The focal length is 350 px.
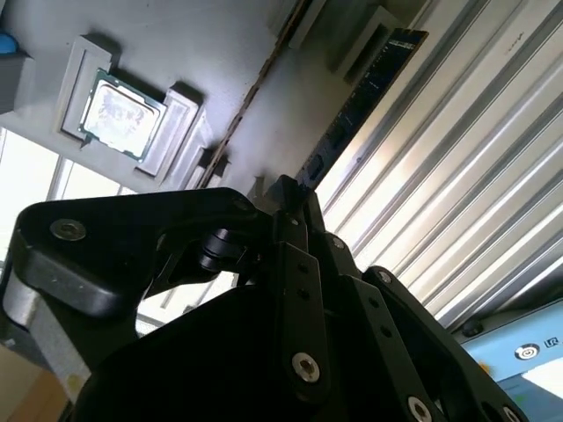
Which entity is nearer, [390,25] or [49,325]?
[49,325]

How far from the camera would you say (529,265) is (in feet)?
0.86

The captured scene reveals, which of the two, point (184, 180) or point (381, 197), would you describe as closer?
point (184, 180)

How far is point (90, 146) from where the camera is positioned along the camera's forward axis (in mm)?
199

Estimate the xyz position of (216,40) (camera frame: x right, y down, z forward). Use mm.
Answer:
(-33, -86, 176)

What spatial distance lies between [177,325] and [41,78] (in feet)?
0.59

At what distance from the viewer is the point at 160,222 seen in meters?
0.09

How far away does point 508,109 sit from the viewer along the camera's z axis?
0.20 meters

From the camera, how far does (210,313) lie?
7.7 cm

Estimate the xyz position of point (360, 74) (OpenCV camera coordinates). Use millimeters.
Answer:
(41, -70, 178)

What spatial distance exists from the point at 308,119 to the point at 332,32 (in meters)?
0.04

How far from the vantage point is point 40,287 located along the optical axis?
0.07 m

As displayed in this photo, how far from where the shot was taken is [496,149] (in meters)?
0.21

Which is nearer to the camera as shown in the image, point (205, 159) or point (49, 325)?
point (49, 325)

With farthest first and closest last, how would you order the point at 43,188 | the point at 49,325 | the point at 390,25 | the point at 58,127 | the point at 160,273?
the point at 43,188
the point at 58,127
the point at 390,25
the point at 160,273
the point at 49,325

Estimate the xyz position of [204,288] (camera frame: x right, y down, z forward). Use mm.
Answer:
(-60, 61, 271)

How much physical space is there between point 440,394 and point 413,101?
16.4cm

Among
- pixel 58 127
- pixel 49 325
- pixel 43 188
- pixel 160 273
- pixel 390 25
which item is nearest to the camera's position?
pixel 49 325

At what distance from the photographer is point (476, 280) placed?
0.27 metres

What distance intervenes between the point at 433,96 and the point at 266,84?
0.10m

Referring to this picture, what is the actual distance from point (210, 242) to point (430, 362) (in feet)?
0.22

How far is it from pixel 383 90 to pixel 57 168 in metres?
0.20

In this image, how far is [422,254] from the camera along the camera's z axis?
25.5 centimetres
